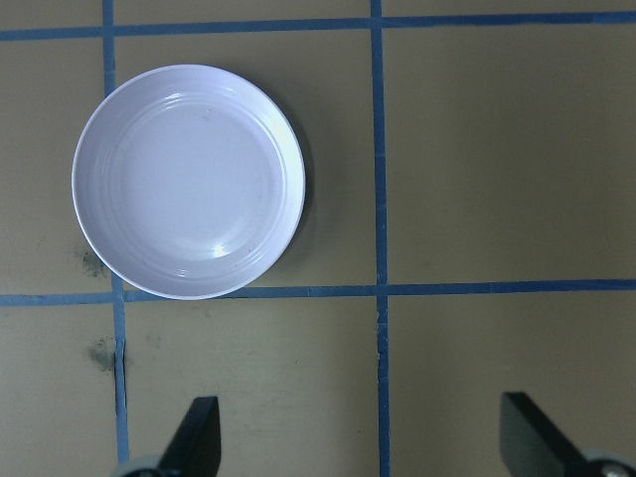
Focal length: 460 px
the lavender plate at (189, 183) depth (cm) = 41.0
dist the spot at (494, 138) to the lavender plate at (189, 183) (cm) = 27.4
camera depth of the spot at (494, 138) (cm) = 40.8
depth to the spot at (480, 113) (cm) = 40.8
